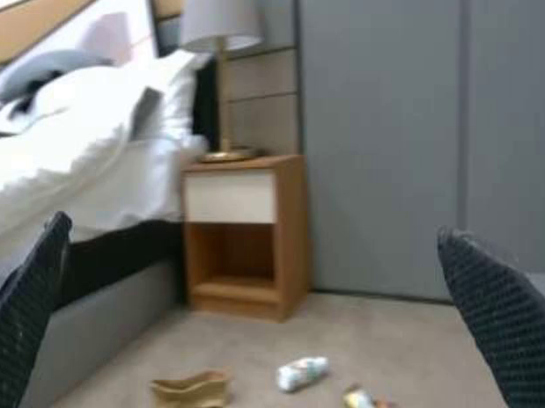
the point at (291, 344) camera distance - 54 inches
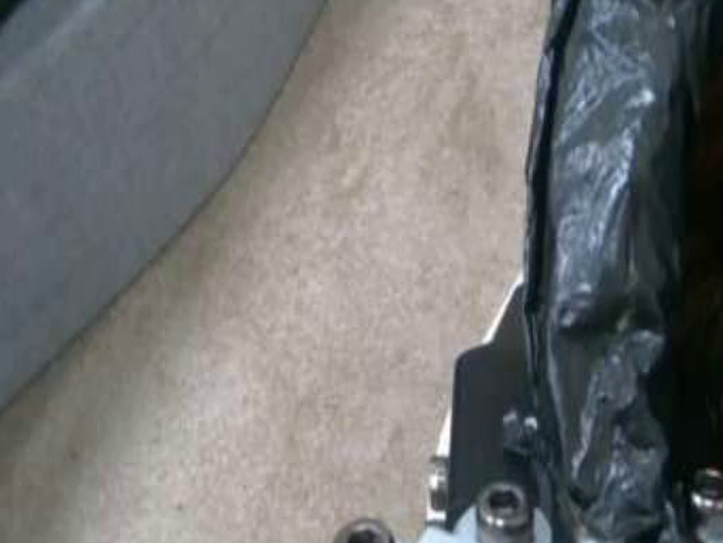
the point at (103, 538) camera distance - 20 inches
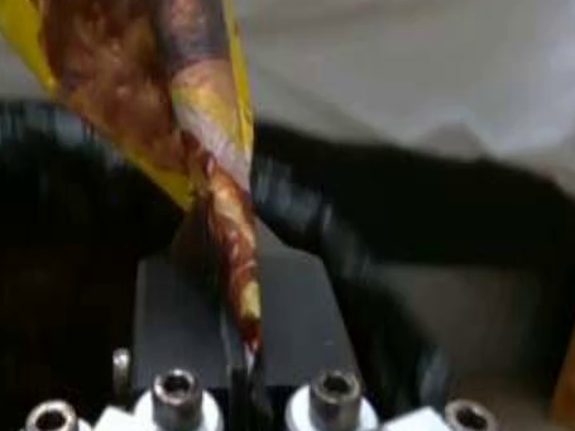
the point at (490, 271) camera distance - 38 inches
